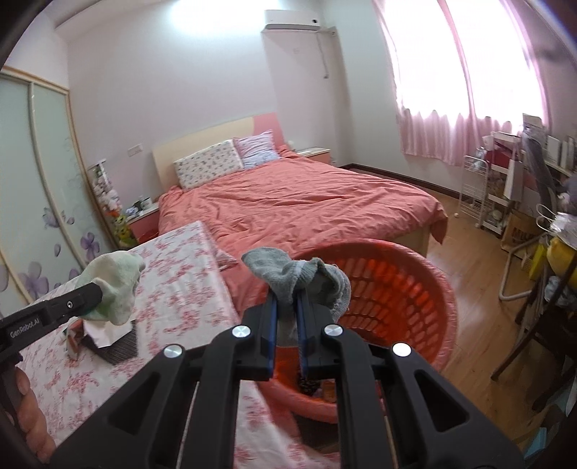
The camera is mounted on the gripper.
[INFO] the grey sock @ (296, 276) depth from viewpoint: 11.2 cm.
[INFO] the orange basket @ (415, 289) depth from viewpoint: 29.6 cm.
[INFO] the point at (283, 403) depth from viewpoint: 16.7 cm.
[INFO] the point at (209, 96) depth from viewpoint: 204.1 cm.
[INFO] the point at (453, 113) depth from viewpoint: 142.8 cm.
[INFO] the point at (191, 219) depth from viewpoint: 134.4 cm.
